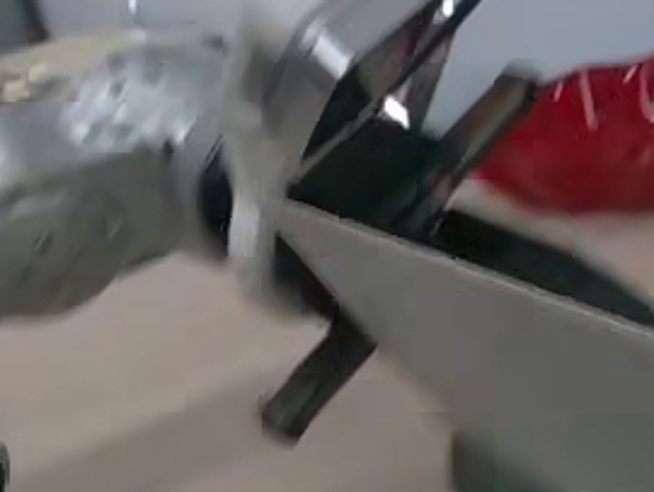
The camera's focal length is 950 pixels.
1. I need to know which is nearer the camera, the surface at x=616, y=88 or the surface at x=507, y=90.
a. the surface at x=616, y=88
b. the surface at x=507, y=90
b.
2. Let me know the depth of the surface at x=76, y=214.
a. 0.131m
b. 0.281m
b.
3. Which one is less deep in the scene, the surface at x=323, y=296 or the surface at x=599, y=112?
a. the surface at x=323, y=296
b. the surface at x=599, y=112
a.
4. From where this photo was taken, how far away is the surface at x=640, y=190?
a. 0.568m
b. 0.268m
a.
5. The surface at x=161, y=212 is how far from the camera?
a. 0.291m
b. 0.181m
a.
